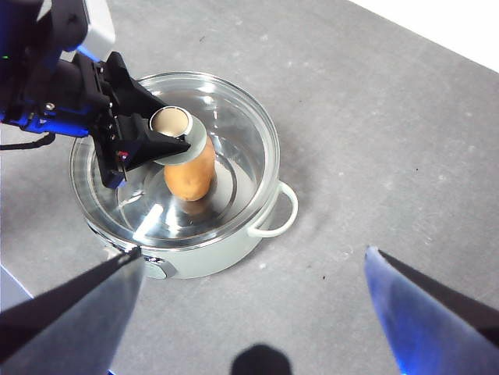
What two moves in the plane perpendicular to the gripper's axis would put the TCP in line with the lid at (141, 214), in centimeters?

15.5cm to the left, 13.7cm down

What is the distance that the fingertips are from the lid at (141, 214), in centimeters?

38.0cm

